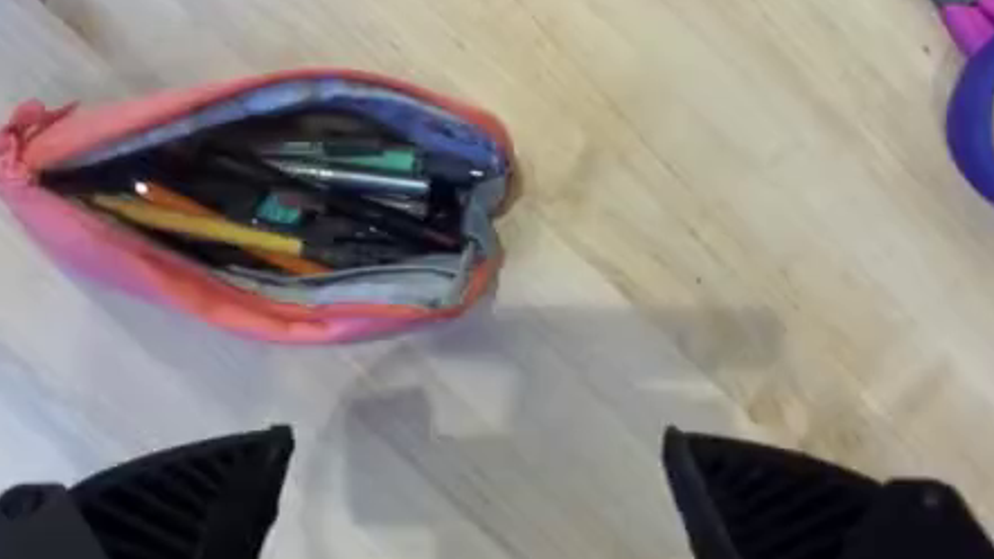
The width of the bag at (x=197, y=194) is 10 centimetres.
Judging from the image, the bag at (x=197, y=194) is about 21 centimetres long.
